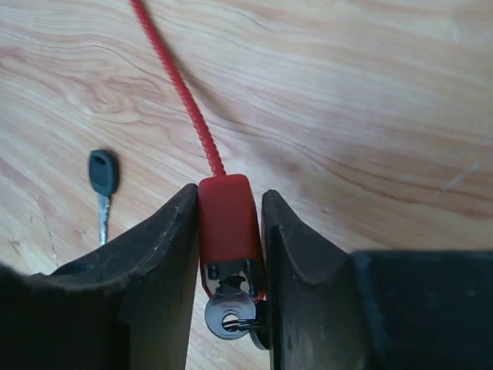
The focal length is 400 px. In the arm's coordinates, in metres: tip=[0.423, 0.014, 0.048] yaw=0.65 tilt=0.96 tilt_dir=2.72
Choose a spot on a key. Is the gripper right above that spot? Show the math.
Key: at (102, 161)
Going straight down, the gripper lands at: (273, 183)
Gap right in the image ≈ -0.123 m
Gap up in the image ≈ 0.002 m
Image right, in the arm's axes = (cos(yaw), sin(yaw)) = (cos(0.65), sin(0.65)) = (0.796, 0.605)
Image up, in the arm's axes = (-sin(yaw), cos(yaw)) = (-0.605, 0.796)
Move = gap right · image right + gap up · image up = -0.123 · (0.796, 0.605) + 0.002 · (-0.605, 0.796) = (-0.099, -0.073) m
Goal = tip + move = (0.423, 0.014) + (-0.099, -0.073) = (0.324, -0.059) m
Distance to move = √((-0.099)² + (-0.073)²) = 0.123 m
Lined up (within 0.02 m)? 0.123 ≥ 0.02, so no
